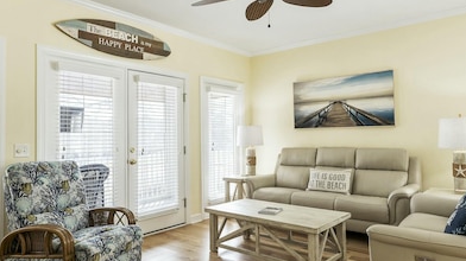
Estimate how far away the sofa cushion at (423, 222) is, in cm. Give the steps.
Endpoints: (403, 219), (446, 225)
Physical span ≈ 34.4 cm
Span in pixels = √((446 - 403)² + (225 - 219)²) = 43 px
Focal length ≈ 330 px
Distance from the camera = focal length × physical span / span in pixels = 330 × 34.4 / 43 = 264.0 cm
